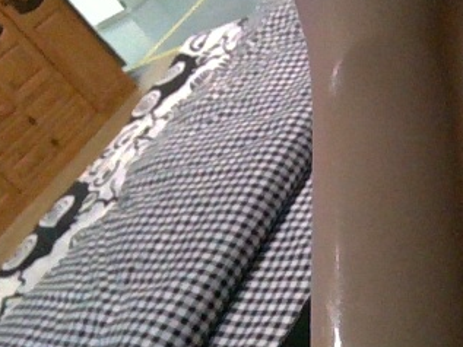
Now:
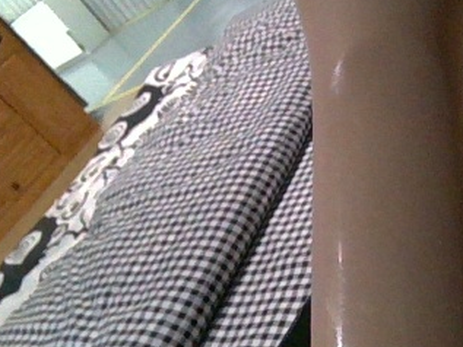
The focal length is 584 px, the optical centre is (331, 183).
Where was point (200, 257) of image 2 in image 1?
[220, 241]
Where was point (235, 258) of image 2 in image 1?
[255, 244]
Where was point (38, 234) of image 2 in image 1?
[71, 198]
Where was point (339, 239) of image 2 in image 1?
moved
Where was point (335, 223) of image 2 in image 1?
moved
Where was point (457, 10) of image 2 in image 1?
on the gripper
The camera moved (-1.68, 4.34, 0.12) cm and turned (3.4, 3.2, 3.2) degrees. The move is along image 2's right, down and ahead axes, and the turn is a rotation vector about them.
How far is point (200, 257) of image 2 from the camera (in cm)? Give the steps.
Same point in image 1: (220, 241)
Lens distortion: small
Without the rotation = (220, 241) rotated by (-3.4, -3.2, -3.2) degrees = (189, 284)
Shift in y = 284 - 257 = 27 px
Pixels from centre = 284 - 183 = 101 px
Depth = (focal length * move down - pixels from centre * move ahead) / shift = (584 * 4.34 - 101 * 0.12) / 27 = (2534.56 - 12.12) / 27 = 2522.44 / 27 = 93.4 cm
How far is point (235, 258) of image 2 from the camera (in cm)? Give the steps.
Same point in image 1: (255, 244)
Lens distortion: small
Without the rotation = (255, 244) rotated by (-3.4, -3.2, -3.2) degrees = (225, 285)
Shift in y = 285 - 258 = 27 px
Pixels from centre = 285 - 183 = 102 px
Depth = (focal length * move down - pixels from centre * move ahead) / shift = (584 * 4.34 - 102 * 0.12) / 27 = (2534.56 - 12.24) / 27 = 2522.32 / 27 = 93.4 cm
